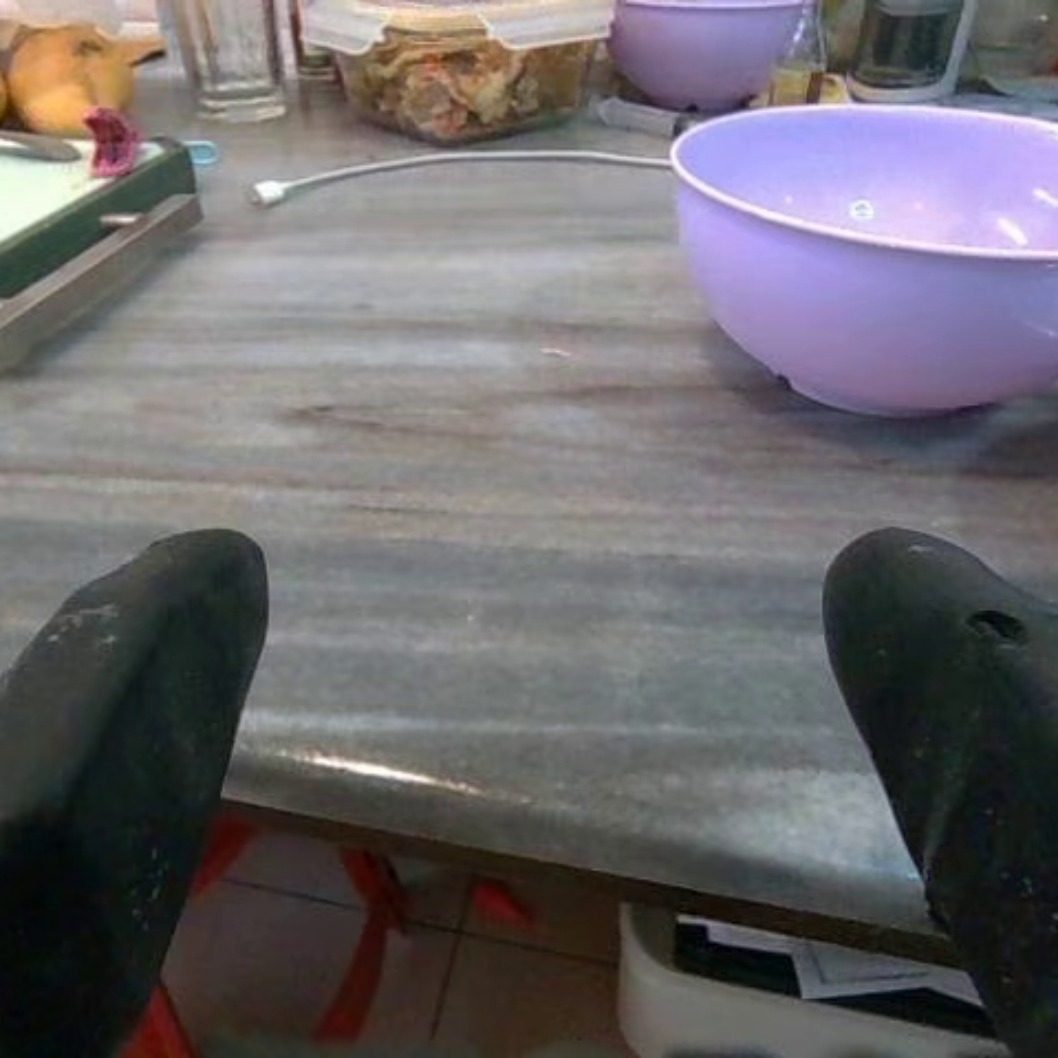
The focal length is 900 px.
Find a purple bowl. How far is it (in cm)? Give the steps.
Location: (702, 54)
Endpoints: (613, 56), (781, 56)
Apparent span = 781 - 613 = 168 px
Physical span ≈ 10.1 cm
Distance = focal length · physical span / apparent span = 900 · 10.1 / 168 = 54.1 cm
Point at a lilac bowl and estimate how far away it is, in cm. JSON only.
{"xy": [909, 258], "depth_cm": 19.6}
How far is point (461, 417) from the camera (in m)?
0.263
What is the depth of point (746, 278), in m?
0.229
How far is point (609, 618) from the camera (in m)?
0.196
